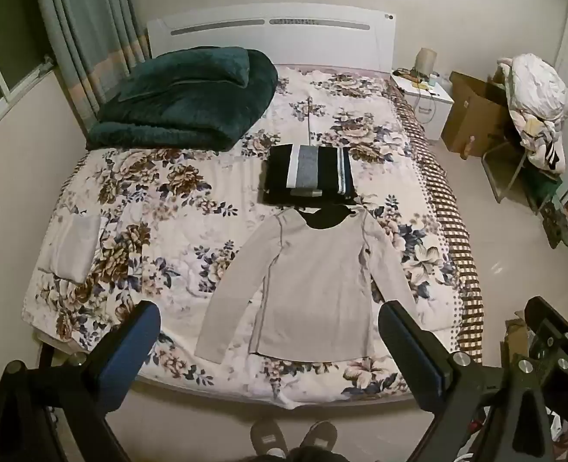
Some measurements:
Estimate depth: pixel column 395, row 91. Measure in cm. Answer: ~133.1 centimetres
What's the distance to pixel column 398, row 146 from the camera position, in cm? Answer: ~101.7 centimetres
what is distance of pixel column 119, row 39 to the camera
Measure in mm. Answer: ~1117 millimetres
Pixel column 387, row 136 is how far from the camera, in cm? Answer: ~105.0 centimetres
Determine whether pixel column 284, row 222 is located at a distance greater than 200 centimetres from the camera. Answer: nope
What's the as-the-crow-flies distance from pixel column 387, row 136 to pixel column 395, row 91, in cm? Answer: ~55.2 centimetres
